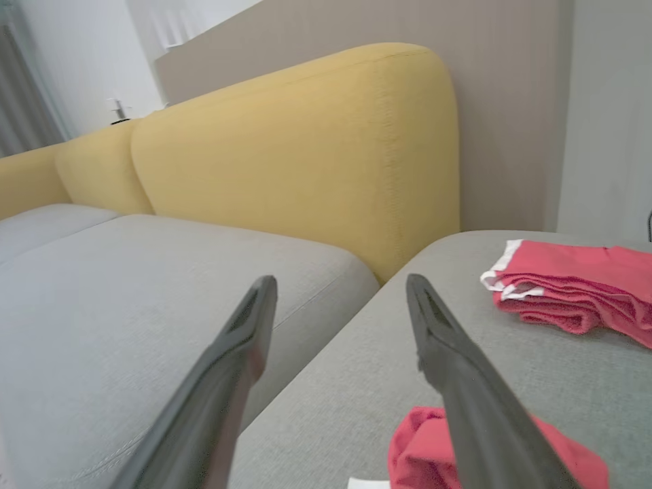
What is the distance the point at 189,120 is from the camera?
3.111 feet

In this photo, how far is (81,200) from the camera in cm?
191.0

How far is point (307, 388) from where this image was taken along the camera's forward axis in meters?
0.312

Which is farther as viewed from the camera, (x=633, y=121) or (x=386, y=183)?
(x=633, y=121)

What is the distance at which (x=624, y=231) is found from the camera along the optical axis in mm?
849

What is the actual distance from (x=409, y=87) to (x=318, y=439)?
1.834 feet

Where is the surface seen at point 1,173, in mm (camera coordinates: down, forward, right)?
(-397, 1866, -1805)

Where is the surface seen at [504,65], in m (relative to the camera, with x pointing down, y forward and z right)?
(-0.362, 0.663, 0.360)

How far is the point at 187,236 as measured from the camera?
2.806 ft

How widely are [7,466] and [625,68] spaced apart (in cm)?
129.4

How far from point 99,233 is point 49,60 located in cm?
195.6

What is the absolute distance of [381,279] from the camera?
2.267ft

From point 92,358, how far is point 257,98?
58.0cm

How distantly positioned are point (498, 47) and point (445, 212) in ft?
1.117

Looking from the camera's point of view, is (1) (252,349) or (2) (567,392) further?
(2) (567,392)

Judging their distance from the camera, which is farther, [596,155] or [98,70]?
[98,70]

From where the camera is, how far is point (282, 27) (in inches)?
38.61

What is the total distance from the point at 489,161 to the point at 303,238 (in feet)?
1.521

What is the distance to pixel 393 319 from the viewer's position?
1.220 ft

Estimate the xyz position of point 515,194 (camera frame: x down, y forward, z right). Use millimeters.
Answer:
(-115, 751, 437)

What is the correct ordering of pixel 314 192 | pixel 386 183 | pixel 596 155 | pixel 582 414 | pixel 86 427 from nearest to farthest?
pixel 582 414
pixel 86 427
pixel 386 183
pixel 314 192
pixel 596 155

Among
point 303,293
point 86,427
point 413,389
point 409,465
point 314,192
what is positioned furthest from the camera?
point 314,192

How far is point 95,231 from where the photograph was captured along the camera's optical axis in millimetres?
1102
